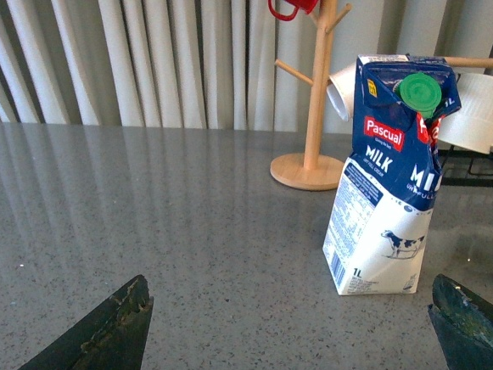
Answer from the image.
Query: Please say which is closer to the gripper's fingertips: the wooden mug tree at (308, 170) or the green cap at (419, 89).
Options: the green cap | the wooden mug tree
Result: the green cap
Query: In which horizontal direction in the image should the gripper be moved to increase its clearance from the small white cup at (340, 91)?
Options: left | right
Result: left
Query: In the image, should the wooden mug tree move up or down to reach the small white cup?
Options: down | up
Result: up
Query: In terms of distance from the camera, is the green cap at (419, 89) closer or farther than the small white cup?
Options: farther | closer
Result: closer
